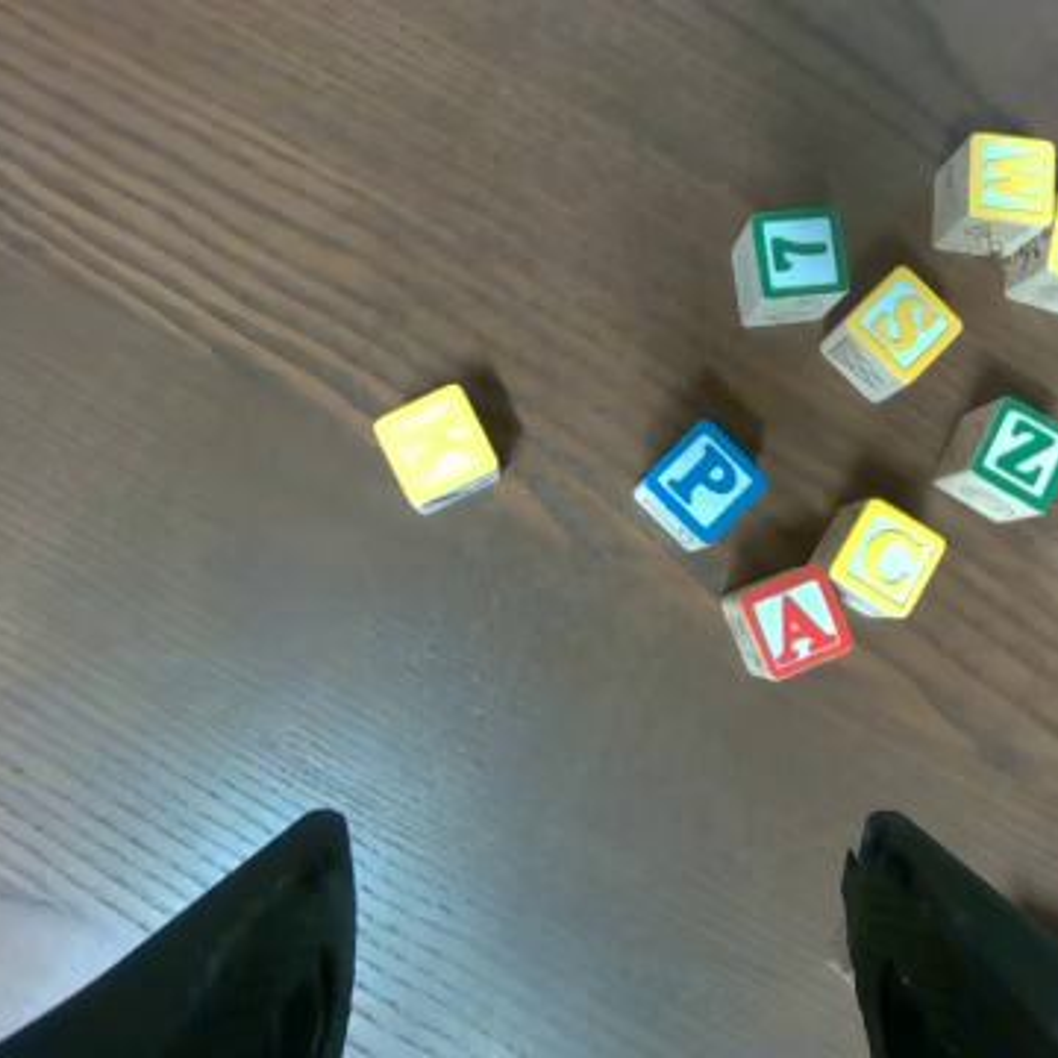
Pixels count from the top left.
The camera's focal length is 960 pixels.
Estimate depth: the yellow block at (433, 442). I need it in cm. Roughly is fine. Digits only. 30
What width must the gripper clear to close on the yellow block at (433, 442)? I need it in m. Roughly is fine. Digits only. 0.03
